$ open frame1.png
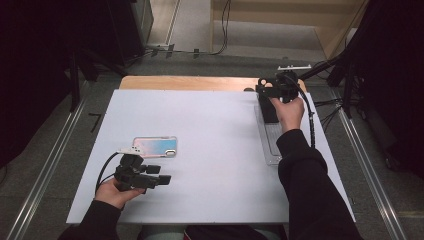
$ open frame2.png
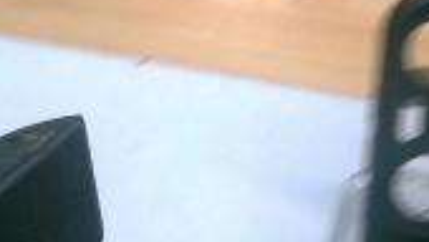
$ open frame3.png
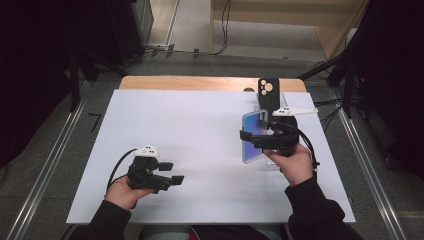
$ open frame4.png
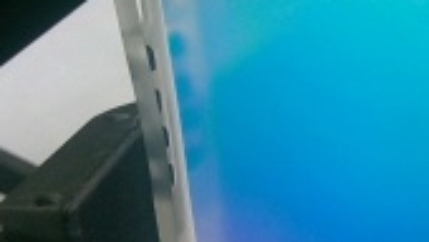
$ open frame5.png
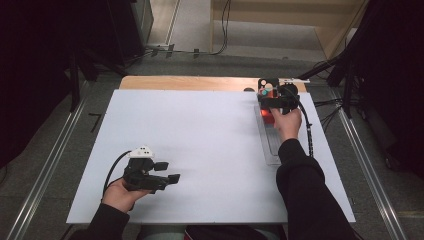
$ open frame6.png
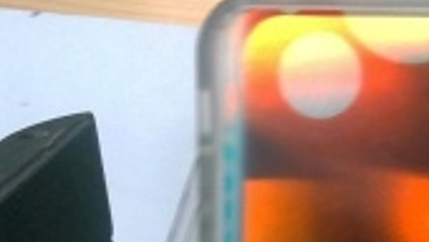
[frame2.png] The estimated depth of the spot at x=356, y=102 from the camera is 26.1 cm.
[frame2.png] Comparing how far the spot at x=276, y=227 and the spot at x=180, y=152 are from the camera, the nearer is the spot at x=276, y=227.
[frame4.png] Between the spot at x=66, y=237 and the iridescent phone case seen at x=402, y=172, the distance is 4.7 cm.
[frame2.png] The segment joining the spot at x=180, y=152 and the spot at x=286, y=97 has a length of 5.9 cm.
